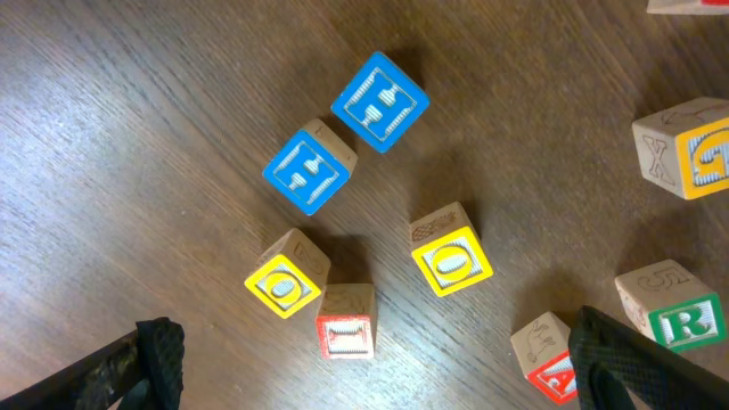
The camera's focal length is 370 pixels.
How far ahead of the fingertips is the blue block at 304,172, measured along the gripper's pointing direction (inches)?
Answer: Still 3.3 inches.
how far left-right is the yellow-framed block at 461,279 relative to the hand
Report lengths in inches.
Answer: Maybe 1.9 inches right.
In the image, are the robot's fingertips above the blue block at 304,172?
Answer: No.
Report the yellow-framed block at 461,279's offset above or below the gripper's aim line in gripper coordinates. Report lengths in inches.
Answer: Go 1.6 inches down.
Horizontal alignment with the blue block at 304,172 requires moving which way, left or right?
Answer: Left, as far as I can tell.
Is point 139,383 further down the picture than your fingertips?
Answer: Yes.
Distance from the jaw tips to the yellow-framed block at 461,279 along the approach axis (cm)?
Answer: 7.5 centimetres or so.
